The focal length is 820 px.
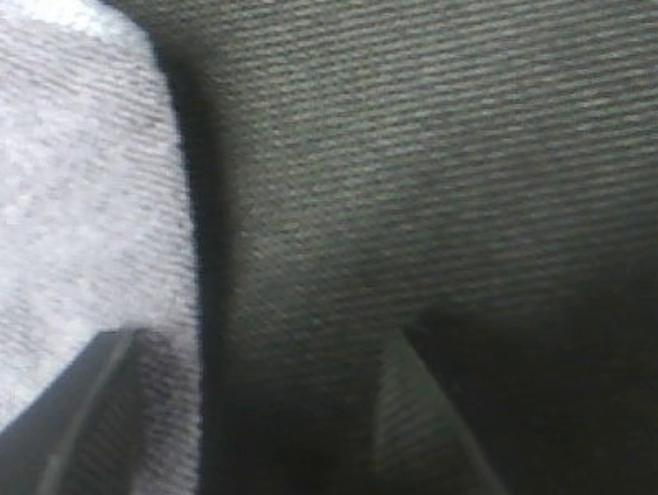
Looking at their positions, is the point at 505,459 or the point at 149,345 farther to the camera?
the point at 149,345

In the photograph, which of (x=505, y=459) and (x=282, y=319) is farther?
(x=282, y=319)

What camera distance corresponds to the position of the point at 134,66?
4.89 inches

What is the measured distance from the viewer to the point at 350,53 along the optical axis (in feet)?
0.413

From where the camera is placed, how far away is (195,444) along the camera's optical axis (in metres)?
0.123

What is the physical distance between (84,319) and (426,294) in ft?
0.169

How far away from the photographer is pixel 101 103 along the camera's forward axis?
124 millimetres

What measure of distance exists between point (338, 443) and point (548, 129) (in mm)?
55

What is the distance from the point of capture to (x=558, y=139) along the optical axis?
124 millimetres

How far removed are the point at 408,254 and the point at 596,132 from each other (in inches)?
1.27

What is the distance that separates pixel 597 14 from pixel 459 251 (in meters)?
0.041

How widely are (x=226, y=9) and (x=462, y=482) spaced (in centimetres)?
7.8

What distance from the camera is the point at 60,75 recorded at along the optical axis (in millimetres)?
125

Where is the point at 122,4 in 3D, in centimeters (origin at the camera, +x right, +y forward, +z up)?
(-3.3, 12.8, 3.9)

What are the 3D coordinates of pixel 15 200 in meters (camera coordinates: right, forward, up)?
(-0.049, 0.125, 0.007)

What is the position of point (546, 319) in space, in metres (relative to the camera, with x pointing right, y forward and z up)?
(0.031, 0.125, -0.010)

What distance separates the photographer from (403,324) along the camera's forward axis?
0.411 ft

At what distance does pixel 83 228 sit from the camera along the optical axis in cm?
12.5

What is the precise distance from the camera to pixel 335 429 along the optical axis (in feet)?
0.412

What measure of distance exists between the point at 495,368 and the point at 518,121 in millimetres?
36

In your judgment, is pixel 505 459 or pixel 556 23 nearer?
pixel 505 459
